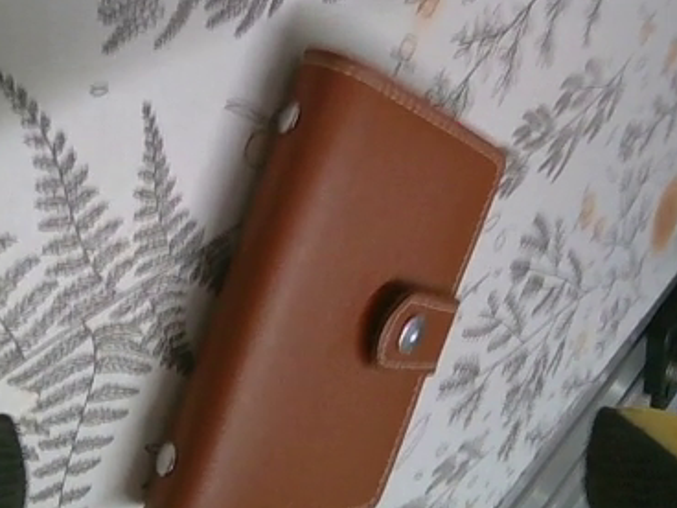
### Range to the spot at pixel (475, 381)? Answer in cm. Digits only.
26.2

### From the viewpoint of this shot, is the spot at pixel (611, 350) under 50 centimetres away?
yes

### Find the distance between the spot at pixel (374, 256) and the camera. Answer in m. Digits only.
0.163

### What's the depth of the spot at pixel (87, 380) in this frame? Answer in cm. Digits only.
13.5

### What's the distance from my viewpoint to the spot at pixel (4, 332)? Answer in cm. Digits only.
11.9

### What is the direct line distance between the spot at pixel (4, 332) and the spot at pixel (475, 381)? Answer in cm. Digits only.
18.0

